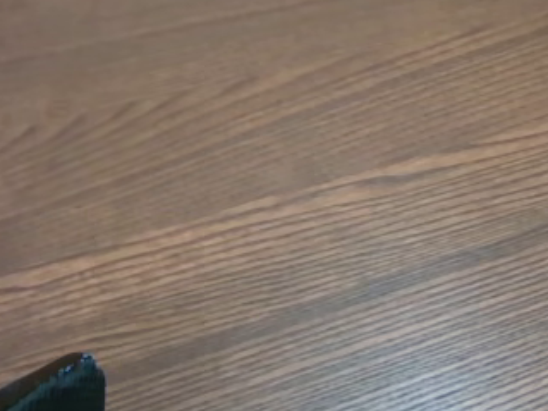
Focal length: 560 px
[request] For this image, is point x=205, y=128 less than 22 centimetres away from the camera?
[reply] No.
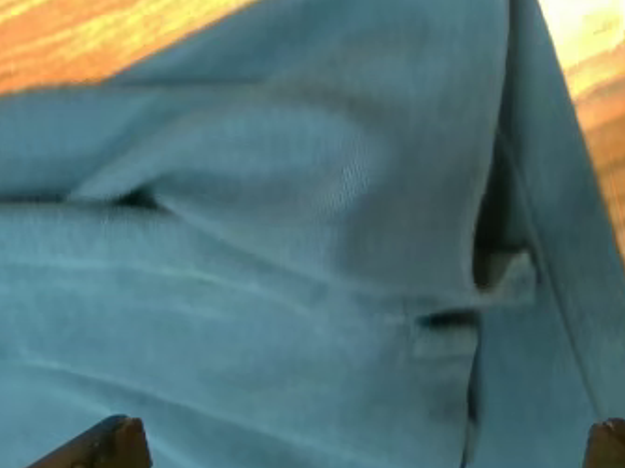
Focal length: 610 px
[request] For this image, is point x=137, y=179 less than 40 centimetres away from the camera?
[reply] Yes.
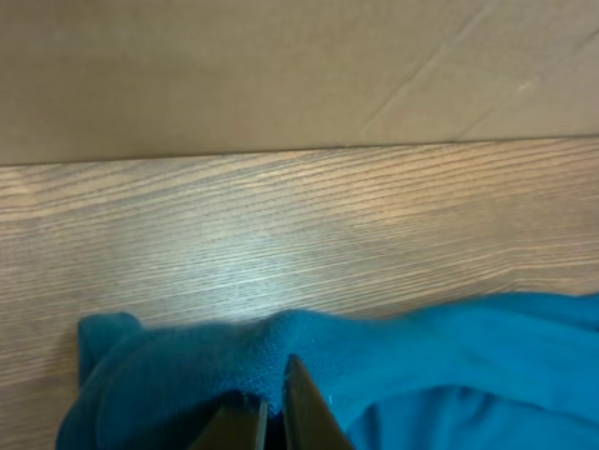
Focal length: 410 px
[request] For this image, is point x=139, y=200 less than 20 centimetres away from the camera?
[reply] No.
